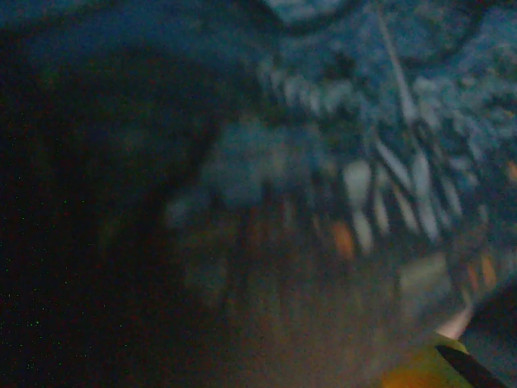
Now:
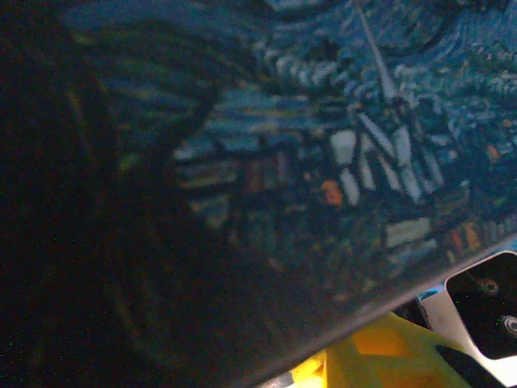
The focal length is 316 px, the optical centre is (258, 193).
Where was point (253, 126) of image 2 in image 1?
moved
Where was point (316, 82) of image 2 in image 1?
moved
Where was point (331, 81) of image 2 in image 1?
moved
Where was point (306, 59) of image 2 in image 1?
moved
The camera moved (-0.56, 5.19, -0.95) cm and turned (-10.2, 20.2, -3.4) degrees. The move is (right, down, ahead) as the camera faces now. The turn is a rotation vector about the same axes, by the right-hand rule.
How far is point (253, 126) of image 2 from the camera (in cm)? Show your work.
Same point in image 1: it moved, so can't triangulate
Depth: about 5.6 cm
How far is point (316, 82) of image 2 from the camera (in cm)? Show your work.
Same point in image 1: it moved, so can't triangulate
Depth: about 6.1 cm
